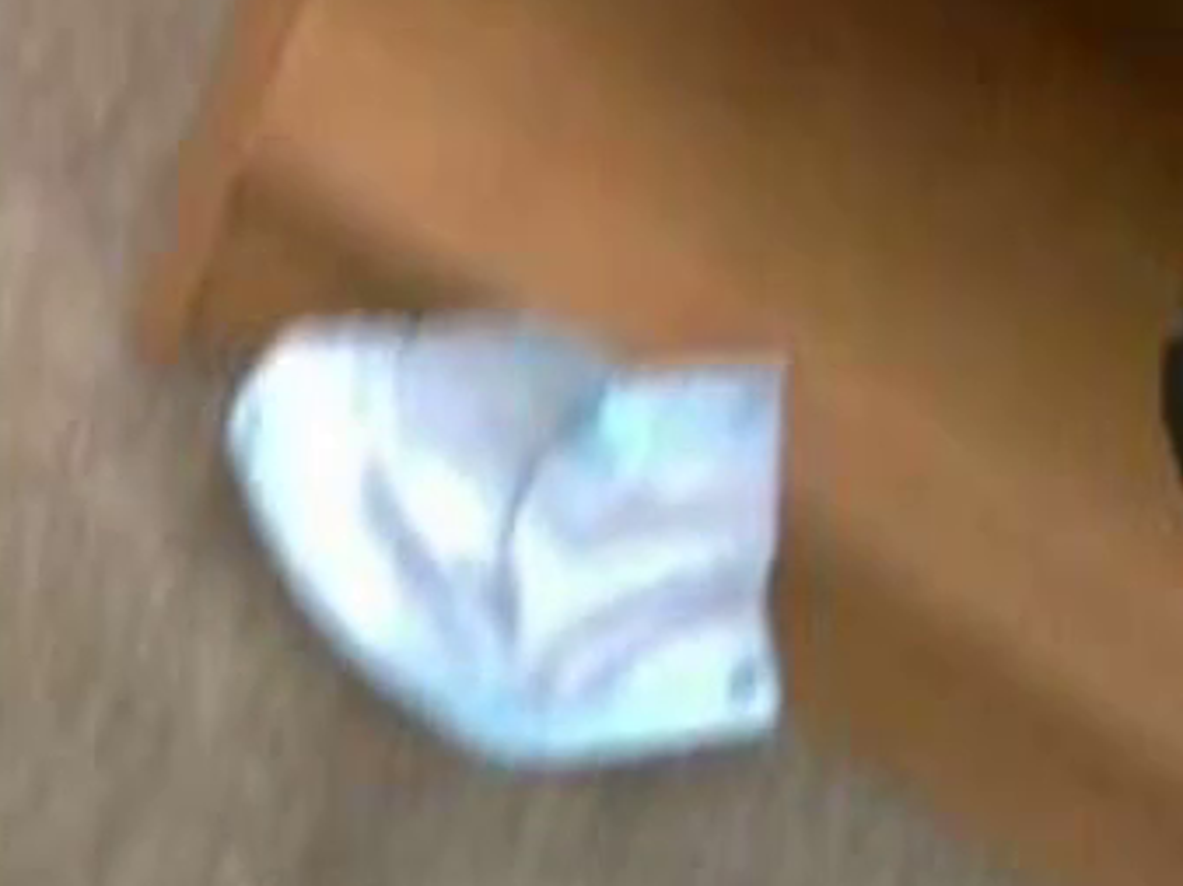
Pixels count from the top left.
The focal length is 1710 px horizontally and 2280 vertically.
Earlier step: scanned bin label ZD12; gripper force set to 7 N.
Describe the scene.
A pale, bluish-white item with folds and a curved edge lies in the middle of a blurry photo. Around it are an orange-brown surface and a grey-brown one, and a small dark shape shows at the right edge.
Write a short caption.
Pale crumpled item beside a brown surface
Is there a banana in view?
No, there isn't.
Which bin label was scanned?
The scanned bin label was ZD12.
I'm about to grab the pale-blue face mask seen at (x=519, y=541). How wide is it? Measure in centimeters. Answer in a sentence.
That'd be about 12.0 cm.
